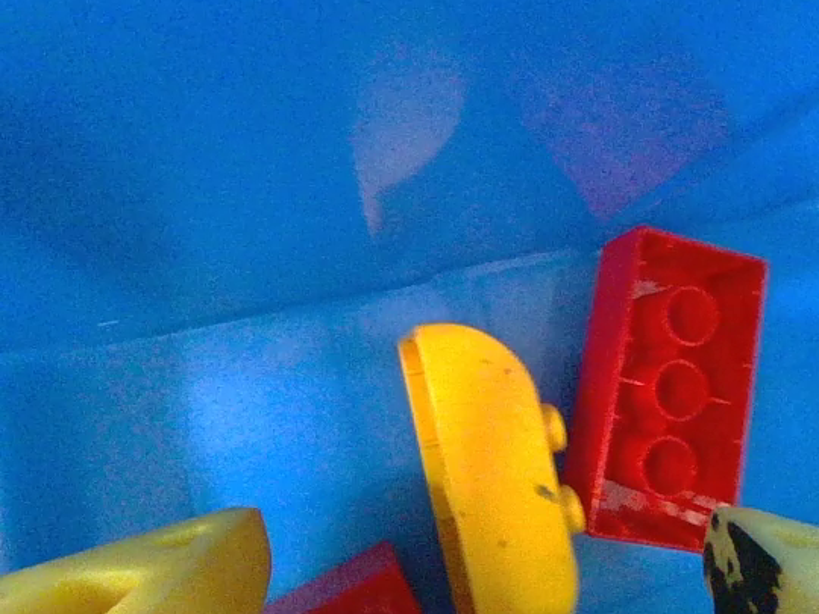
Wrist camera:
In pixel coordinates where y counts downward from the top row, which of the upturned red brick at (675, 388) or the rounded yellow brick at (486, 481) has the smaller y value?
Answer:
the upturned red brick
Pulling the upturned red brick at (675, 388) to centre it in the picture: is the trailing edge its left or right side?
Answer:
right
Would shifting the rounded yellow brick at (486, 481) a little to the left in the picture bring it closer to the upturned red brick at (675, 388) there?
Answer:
no
